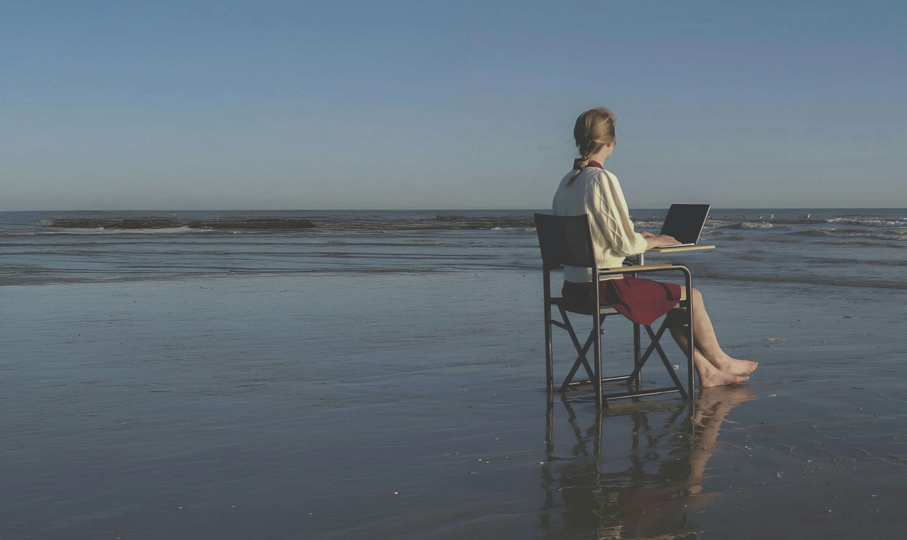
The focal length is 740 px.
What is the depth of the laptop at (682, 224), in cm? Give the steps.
Edges: (696, 203), (682, 244)
Real size: about 24.3 cm
Apparent size = sqrt((696 - 682)^2 + (244 - 203)^2) = 43 px
Depth = focal length * real size / apparent size = 740 * 24.3 / 43 = 418.2 cm
